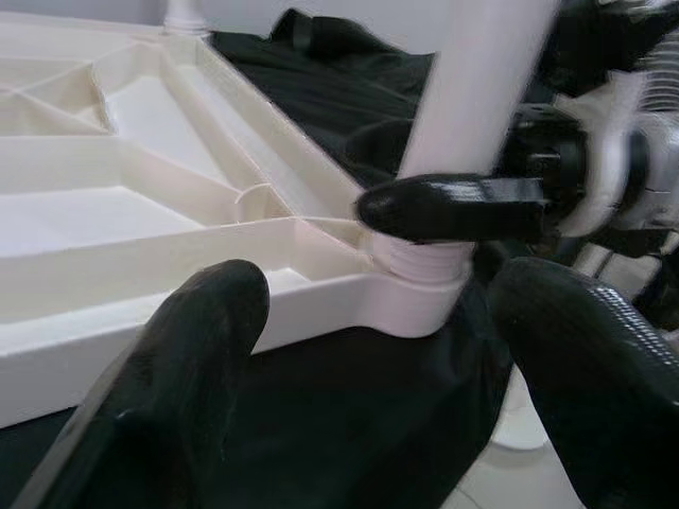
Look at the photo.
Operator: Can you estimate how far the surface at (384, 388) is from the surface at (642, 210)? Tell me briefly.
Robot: Somewhere around 136 millimeters.
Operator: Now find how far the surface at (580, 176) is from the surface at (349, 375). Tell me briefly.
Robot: I'd say 127 millimeters.
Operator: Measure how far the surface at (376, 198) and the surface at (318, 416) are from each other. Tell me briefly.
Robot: About 90 millimeters, straight-line.
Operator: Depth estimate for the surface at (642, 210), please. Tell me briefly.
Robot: Somewhere near 186 millimeters.
